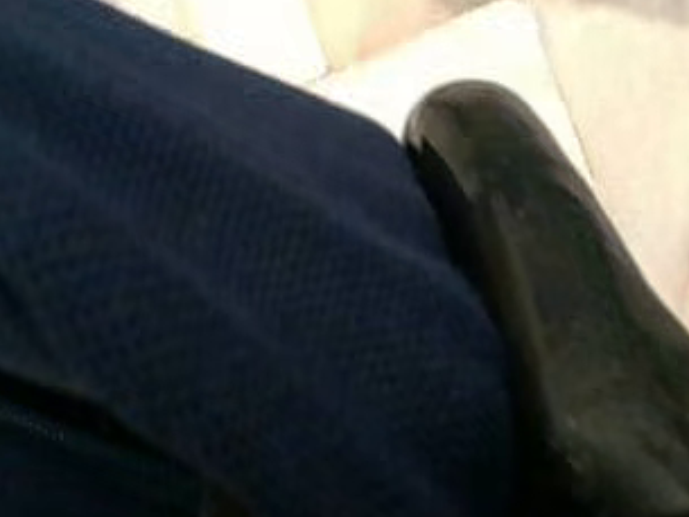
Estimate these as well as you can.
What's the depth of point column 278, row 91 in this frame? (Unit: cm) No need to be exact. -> 9
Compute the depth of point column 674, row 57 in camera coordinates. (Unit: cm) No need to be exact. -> 92
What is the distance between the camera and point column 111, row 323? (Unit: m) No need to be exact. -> 0.07
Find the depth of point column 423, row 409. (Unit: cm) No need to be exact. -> 6
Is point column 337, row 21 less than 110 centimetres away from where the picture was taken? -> Yes
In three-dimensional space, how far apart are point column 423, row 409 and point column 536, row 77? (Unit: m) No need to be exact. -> 0.87
